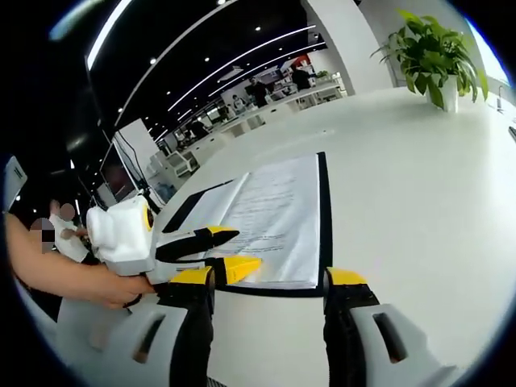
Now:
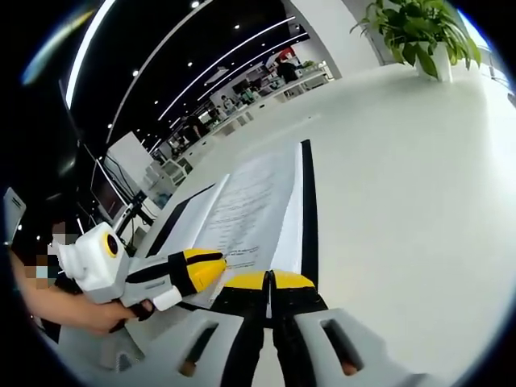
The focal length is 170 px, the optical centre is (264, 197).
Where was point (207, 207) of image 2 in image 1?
[228, 199]
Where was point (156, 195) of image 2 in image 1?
[158, 185]
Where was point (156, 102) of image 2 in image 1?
[168, 93]
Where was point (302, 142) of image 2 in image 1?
[318, 153]
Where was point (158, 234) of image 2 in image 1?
[169, 220]
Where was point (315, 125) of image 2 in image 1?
[330, 139]
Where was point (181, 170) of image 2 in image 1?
[185, 163]
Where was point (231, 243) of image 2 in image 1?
[255, 231]
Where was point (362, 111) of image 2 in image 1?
[372, 133]
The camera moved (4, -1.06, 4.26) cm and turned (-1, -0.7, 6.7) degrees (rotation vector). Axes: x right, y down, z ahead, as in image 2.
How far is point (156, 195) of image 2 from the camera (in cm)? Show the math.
Same point in image 1: (158, 185)
Lens distortion: too large to triangulate
Estimated depth: about 355.4 cm
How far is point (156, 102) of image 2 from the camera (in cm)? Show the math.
Same point in image 1: (168, 93)
Lens distortion: too large to triangulate
Estimated depth: about 345.8 cm
